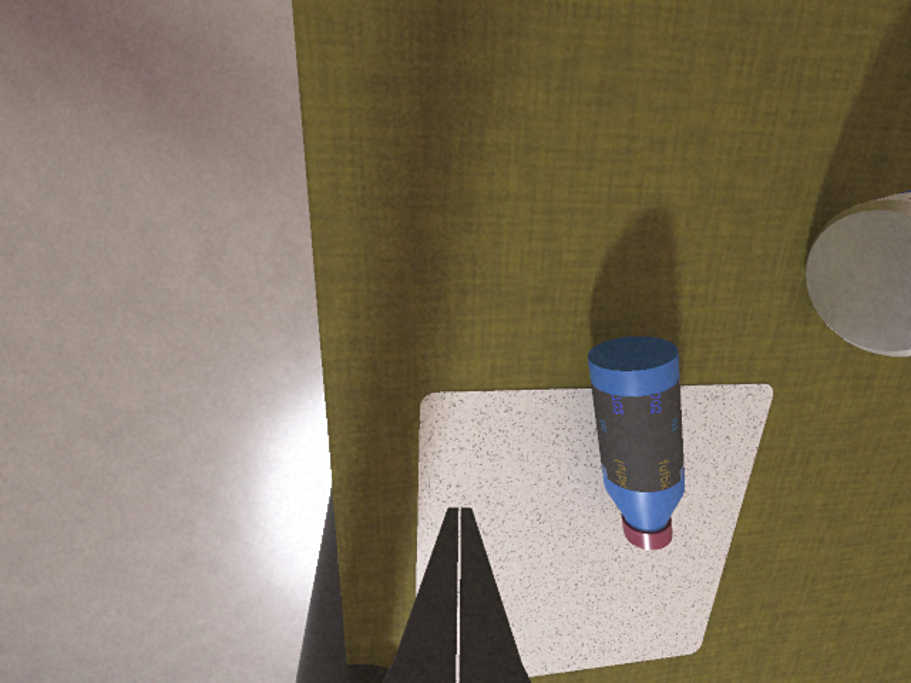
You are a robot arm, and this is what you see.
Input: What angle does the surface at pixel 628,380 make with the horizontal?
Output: about 35°
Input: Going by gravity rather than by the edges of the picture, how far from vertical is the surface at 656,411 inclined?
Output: about 87°
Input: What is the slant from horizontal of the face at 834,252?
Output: about 90°
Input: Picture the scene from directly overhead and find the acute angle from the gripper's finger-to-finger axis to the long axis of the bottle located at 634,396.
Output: about 77°
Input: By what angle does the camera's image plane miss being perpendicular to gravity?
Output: about 20°
